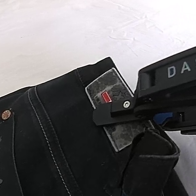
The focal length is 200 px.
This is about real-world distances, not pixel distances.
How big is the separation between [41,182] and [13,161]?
32 millimetres

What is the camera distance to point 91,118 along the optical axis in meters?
0.156

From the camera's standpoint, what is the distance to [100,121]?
0.143m

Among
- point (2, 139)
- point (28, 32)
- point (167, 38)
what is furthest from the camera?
point (28, 32)

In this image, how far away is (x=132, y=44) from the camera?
306 millimetres

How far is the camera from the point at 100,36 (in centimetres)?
33.6

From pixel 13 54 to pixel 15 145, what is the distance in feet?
0.744

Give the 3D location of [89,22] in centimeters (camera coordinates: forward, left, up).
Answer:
(38.4, 2.3, 15.4)

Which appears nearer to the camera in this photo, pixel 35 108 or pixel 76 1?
pixel 35 108

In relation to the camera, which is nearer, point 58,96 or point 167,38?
point 58,96

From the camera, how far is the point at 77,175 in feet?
0.438

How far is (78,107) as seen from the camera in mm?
164

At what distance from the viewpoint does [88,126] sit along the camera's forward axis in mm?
153

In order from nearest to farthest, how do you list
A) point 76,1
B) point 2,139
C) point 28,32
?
point 2,139
point 28,32
point 76,1

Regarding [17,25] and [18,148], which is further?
[17,25]

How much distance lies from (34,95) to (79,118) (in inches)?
2.18

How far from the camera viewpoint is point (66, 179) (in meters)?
0.133

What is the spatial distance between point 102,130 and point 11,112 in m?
0.094

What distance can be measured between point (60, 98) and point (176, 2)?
0.430 meters

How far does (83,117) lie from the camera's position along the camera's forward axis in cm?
15.8

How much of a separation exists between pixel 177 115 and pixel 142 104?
3.5 centimetres

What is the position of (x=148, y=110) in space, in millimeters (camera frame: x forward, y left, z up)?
(111, -29, -7)

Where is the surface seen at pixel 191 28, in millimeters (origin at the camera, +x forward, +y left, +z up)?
(340, -171, 144)
